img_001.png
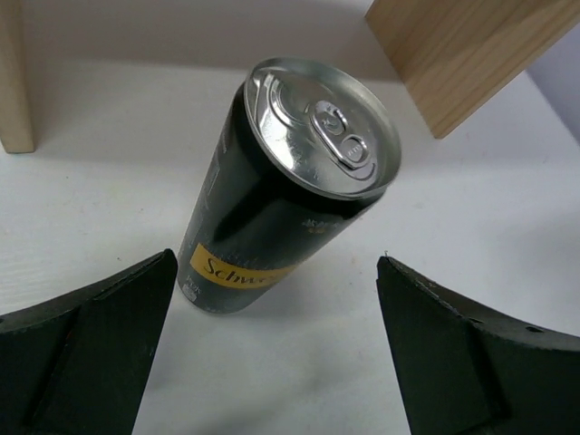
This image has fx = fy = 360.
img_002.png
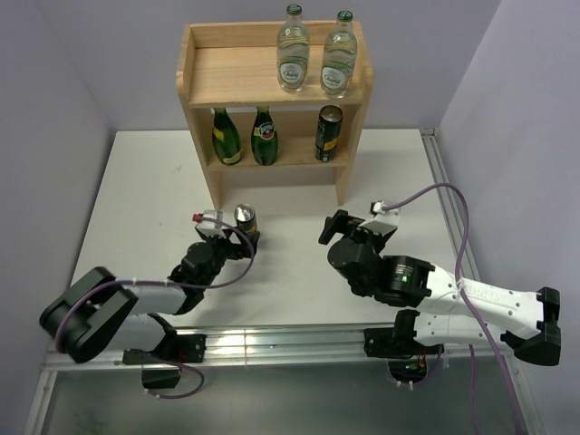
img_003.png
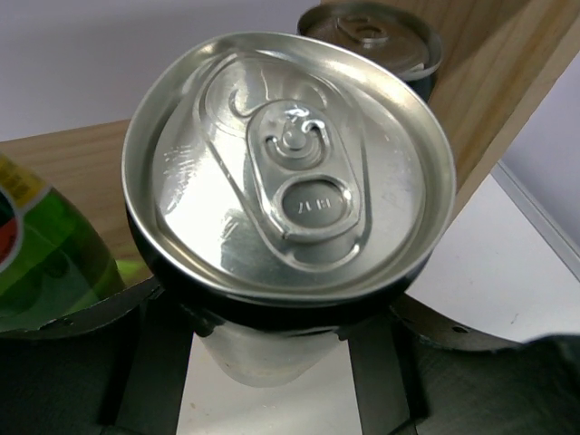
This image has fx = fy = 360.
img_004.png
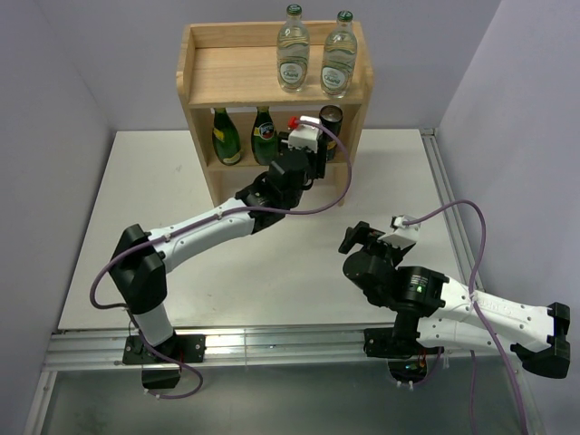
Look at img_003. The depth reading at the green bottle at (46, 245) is 5 inches.
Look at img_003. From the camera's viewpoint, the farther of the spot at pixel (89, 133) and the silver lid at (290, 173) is the spot at pixel (89, 133).
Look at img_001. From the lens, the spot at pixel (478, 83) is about 14 inches away.
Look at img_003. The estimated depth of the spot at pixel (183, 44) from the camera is 16 inches.
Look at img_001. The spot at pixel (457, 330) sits 3 inches from the camera.
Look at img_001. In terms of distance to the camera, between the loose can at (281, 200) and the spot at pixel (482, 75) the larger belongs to the spot at pixel (482, 75).
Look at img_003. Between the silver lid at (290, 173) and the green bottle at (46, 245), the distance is 4 inches.
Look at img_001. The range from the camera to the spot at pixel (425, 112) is 16 inches.
